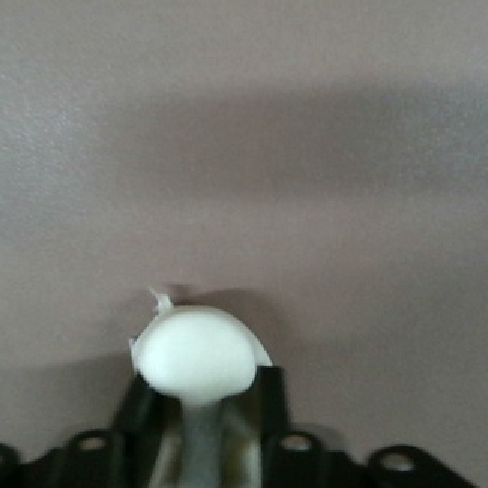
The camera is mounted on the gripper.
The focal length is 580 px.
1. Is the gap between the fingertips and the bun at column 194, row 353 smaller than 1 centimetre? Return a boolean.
false
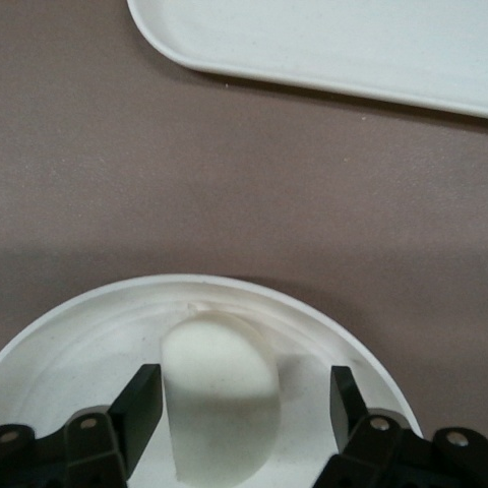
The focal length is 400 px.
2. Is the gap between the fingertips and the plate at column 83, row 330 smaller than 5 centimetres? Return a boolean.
false
